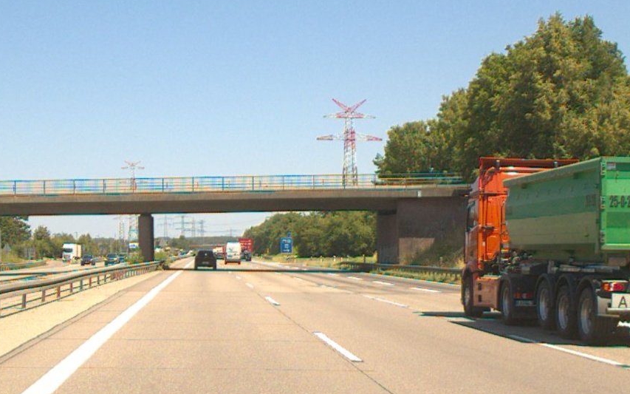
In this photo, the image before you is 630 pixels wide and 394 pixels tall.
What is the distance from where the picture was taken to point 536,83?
77169mm

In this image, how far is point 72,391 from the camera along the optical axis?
12779 mm

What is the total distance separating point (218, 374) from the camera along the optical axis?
14794 mm

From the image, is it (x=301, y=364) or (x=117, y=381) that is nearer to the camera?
(x=117, y=381)

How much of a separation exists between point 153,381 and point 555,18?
68.3 metres

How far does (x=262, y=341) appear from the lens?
20374mm

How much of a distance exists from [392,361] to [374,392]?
403 centimetres

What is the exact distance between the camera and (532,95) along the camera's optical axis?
255 ft

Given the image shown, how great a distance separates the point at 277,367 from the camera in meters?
15.8

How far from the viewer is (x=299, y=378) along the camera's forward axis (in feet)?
47.4

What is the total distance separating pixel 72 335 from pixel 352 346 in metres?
5.25

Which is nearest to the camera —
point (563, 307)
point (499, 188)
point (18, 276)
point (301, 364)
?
point (301, 364)

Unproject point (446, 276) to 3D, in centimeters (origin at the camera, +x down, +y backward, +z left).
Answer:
(447, -7034, -766)

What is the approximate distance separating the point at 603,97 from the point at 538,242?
55892 millimetres

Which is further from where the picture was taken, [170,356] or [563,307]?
[563,307]

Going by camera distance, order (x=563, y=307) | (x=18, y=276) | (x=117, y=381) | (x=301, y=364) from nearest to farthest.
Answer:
(x=117, y=381) < (x=301, y=364) < (x=563, y=307) < (x=18, y=276)

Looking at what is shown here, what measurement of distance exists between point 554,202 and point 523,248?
5.26m

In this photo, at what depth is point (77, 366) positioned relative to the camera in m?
15.5

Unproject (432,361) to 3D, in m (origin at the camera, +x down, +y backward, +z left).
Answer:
(2.26, -17.29, -1.68)

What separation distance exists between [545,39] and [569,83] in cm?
324

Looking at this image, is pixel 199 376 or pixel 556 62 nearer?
pixel 199 376

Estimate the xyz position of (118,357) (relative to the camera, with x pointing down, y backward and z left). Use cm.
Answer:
(220, -1702, 283)

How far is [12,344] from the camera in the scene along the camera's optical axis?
62.1ft
